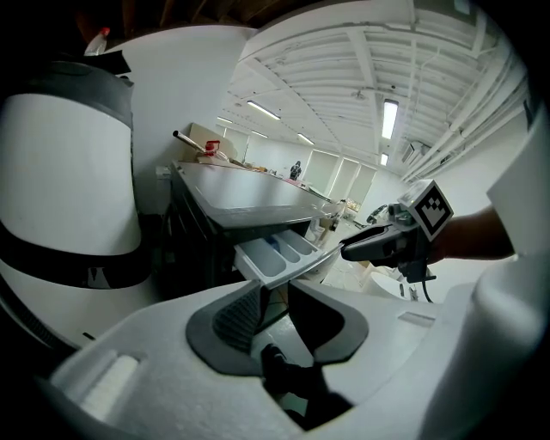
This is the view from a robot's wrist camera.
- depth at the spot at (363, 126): 251 cm.
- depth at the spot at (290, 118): 380 cm.
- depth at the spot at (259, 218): 20 cm.
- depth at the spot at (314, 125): 368 cm.
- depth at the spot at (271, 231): 20 cm.
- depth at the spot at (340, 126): 310 cm.
